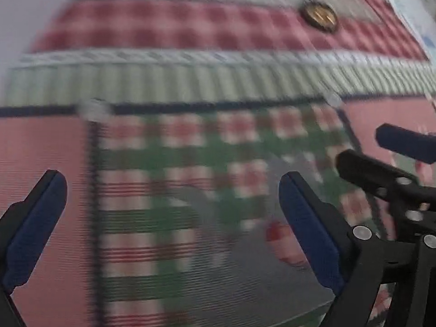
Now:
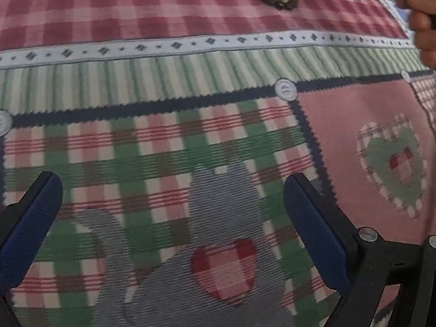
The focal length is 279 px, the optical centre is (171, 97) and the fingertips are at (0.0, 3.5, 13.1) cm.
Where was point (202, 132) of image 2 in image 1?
[271, 128]
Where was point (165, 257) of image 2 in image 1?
[248, 227]
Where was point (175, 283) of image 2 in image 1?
[255, 249]
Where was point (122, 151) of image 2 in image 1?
[209, 139]
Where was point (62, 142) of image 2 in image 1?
[156, 130]
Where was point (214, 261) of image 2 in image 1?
[285, 231]
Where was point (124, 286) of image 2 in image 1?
[214, 252]
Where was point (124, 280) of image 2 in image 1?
[214, 247]
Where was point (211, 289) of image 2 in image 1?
[283, 255]
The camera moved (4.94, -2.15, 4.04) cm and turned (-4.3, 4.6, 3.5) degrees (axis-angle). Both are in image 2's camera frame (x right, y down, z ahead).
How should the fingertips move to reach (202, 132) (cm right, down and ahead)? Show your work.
Match in image 1: (271, 128)
Lens distortion: too large to triangulate
Depth by eye: about 20.7 cm
Right of the camera = (x - centre x) * depth / focal length = (202 - 171) * 20.7 / 279 = 2.3 cm
Down from the camera = (y - centre y) * depth / focal length = (132 - 97) * 20.7 / 279 = 2.6 cm
From the fingertips = (right, down, depth) - fingertips = (2.3, 2.6, 20.7) - (0.0, 3.5, 13.1) = (2.3, -0.9, 7.6) cm
Would the fingertips close on that exact spot? no
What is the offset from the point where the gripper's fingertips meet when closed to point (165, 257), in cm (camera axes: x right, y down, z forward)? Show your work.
Match in image 1: (248, 227)
Lens distortion: too large to triangulate
Depth by eye: about 15.4 cm
Right of the camera: about -0.3 cm
Down from the camera: about 10.0 cm
From the fingertips = (right, down, depth) - fingertips = (-0.3, 10.0, 15.4) - (0.0, 3.5, 13.1) = (-0.3, 6.5, 2.3) cm
Would the fingertips close on that exact spot? no
